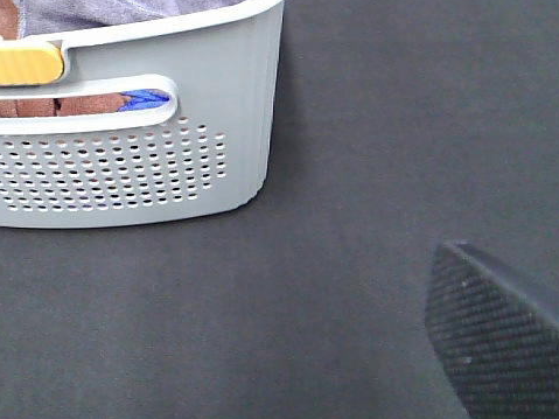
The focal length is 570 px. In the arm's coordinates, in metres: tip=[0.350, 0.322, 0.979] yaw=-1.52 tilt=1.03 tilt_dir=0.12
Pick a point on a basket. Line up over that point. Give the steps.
Basket: pixel (107, 163)
Where the gripper would land: below the image
Error right in the image: about -0.067 m
Error up in the image: about 0.151 m
Image right, in the arm's axes = (cos(yaw), sin(yaw)) = (cos(-1.52), sin(-1.52)) = (0.051, -0.999)
Image up, in the arm's axes = (-sin(yaw), cos(yaw)) = (0.999, 0.051)
Move = error right * image right + error up * image up = -0.067 * (0.051, -0.999) + 0.151 * (0.999, 0.051) = (0.147, 0.075) m
New position = tip + move = (0.350, 0.322) + (0.147, 0.075) = (0.497, 0.397) m
Length of the move = sqrt(0.147^2 + 0.075^2) = 0.165 m
Lined up before the move (within 0.02 m)? 0.165 >= 0.02, so no
